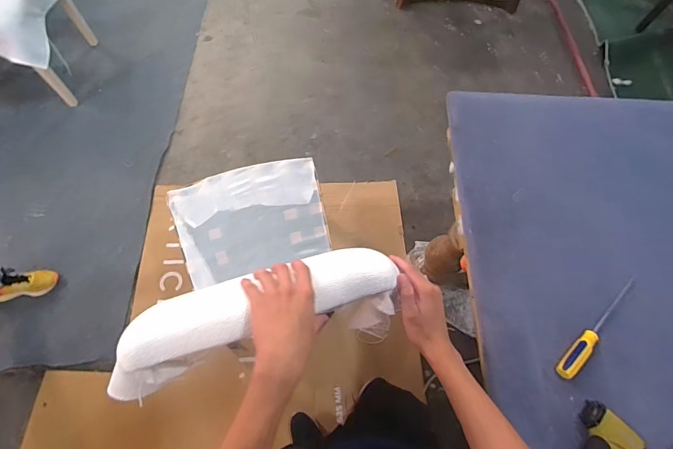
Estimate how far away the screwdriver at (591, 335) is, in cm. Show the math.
Edges: (633, 282), (560, 378)
Actual size across the view ≈ 25.1 cm
Apparent size = √((633 - 560)² + (378 - 282)²) = 121 px
Focal length ≈ 380 px
Depth = focal length × actual size / apparent size = 380 × 25.1 / 121 = 78.8 cm
